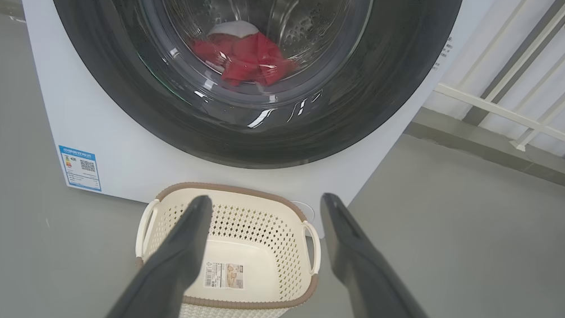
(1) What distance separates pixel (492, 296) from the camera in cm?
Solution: It's 72.4 centimetres away.
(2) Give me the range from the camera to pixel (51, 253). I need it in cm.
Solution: Maybe 46.3 centimetres.
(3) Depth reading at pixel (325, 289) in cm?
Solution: Depth: 58.8 centimetres.
